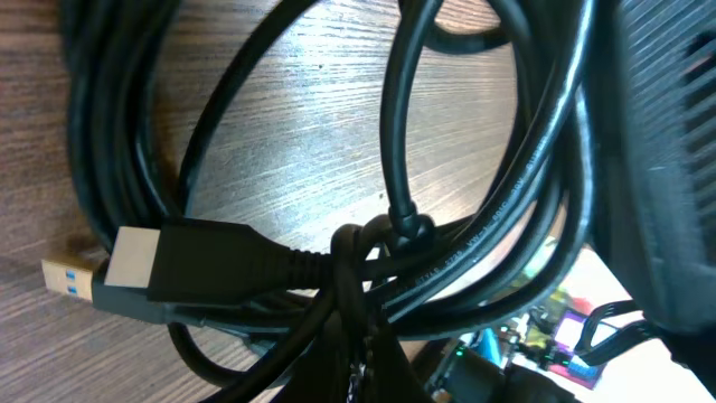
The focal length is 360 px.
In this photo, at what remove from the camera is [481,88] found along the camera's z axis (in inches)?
11.01

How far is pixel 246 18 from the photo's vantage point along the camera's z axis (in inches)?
4.42

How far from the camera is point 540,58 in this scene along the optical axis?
0.080m

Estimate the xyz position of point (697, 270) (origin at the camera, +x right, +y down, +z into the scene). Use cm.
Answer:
(7.3, 1.4, 7.7)

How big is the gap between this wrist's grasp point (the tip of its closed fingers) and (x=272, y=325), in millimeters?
24

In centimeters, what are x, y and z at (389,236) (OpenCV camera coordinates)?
(0.8, 0.9, 9.8)

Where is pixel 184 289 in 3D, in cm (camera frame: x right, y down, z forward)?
(-4.4, 2.2, 9.2)

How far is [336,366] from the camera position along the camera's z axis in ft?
0.213

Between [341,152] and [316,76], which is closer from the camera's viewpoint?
[316,76]

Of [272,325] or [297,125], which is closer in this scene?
[272,325]

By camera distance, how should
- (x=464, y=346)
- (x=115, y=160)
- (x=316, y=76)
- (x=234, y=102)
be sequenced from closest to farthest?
1. (x=115, y=160)
2. (x=234, y=102)
3. (x=316, y=76)
4. (x=464, y=346)

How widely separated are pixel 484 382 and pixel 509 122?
0.976 ft

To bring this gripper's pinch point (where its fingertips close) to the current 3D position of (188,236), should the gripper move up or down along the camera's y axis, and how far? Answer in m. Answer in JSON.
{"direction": "up", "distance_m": 0.025}

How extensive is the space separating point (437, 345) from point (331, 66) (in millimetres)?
394

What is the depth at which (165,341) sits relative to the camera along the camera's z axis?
0.440 ft

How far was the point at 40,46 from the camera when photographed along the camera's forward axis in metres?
0.078

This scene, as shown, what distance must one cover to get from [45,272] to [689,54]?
14.9cm

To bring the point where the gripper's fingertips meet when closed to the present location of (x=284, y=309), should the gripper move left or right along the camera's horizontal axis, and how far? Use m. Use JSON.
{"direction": "left", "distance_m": 0.021}

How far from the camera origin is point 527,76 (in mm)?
83

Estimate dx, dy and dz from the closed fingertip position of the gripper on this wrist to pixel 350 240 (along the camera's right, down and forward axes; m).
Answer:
(-0.001, -0.023, 0.007)

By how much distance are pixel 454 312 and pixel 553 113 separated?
0.057m

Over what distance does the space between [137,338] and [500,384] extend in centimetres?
41.4

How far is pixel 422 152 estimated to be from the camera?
241mm

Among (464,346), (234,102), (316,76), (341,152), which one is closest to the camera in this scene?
(234,102)

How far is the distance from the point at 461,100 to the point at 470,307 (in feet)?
0.636

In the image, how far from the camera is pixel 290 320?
103 millimetres
